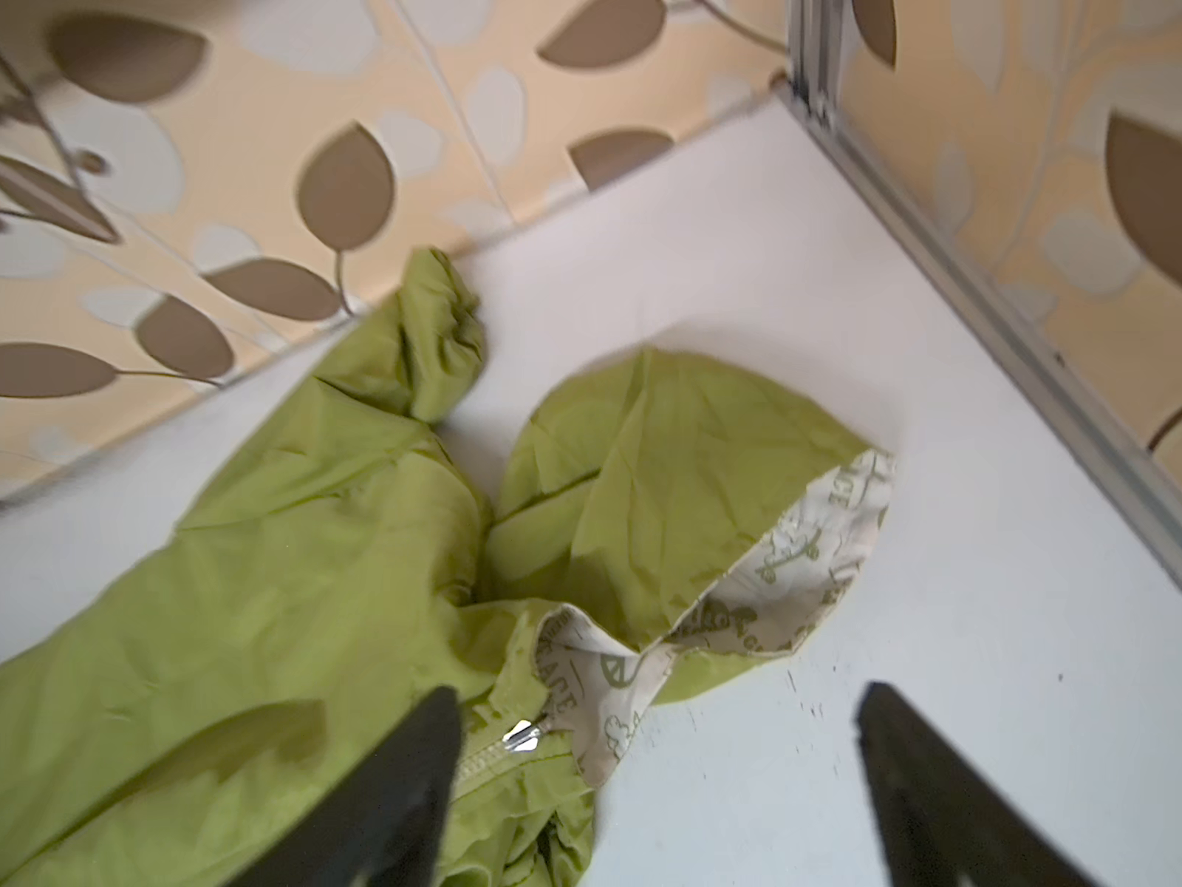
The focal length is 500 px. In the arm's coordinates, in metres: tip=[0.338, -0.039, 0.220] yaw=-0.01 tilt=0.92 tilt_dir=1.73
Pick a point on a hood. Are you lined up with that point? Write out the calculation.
Hood: at (671, 475)
Going straight down, the gripper lands at: (741, 690)
Offset right in the picture ≈ -0.029 m
Offset up in the picture ≈ 0.107 m
Picture right, in the arm's axes = (cos(yaw), sin(yaw)) = (cos(-0.01), sin(-0.01)) = (1.000, -0.010)
Picture up, in the arm's axes = (-sin(yaw), cos(yaw)) = (0.010, 1.000)
Move = offset right · picture right + offset up · picture up = -0.029 · (1.000, -0.010) + 0.107 · (0.010, 1.000) = (-0.028, 0.107) m
Target = tip + move = (0.338, -0.039) + (-0.028, 0.107) = (0.310, 0.068) m
Distance to move = √((-0.028)² + 0.107²) = 0.111 m
Lined up (within 0.02 m)? 0.111 ≥ 0.02, so no
